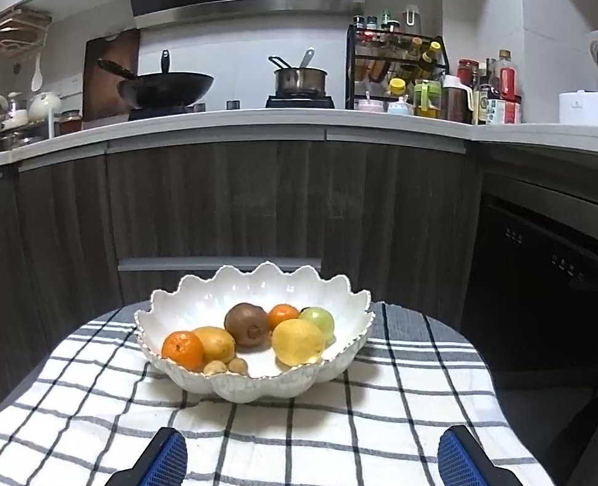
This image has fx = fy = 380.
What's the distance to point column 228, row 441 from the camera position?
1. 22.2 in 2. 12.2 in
2.
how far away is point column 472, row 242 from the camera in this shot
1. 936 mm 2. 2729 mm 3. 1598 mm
1.
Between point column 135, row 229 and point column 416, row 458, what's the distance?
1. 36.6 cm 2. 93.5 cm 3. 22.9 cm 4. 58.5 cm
2.
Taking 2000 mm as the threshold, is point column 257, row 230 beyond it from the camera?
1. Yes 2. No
2.
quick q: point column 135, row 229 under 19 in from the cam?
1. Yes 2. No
2.
